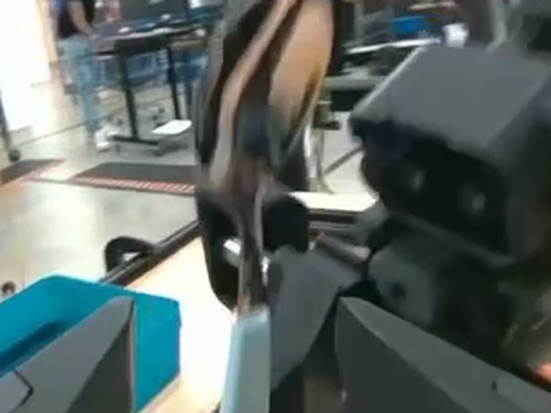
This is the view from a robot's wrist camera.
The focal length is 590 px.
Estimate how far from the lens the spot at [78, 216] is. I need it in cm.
Close to 360.4 cm.
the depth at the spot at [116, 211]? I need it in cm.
Its depth is about 361.8 cm.
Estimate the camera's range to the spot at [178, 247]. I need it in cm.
Around 81.5 cm.
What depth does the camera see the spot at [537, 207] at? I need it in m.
It's roughly 0.151 m from the lens.
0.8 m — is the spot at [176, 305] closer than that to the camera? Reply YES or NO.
YES
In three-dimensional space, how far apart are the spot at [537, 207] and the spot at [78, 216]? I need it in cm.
Around 369.6 cm.
